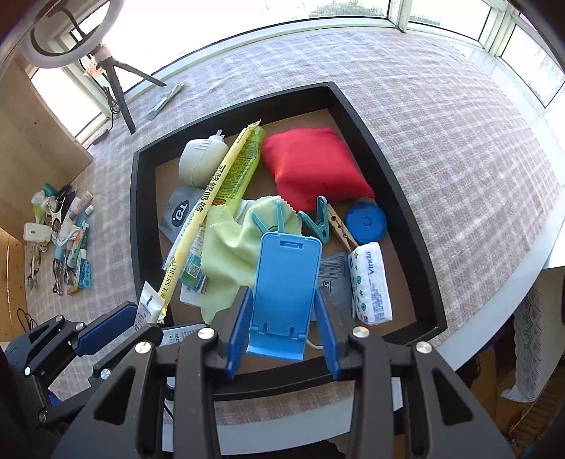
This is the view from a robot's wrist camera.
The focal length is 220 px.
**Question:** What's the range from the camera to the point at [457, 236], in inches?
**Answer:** 9.0 inches

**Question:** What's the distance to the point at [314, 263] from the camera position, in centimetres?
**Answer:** 12.3 centimetres

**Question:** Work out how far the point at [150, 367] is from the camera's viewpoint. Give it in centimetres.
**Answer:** 5.6 centimetres

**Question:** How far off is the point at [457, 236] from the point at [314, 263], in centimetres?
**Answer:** 24.5 centimetres

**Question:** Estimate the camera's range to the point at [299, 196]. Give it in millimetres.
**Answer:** 213 millimetres

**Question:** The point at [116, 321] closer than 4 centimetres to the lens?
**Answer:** no

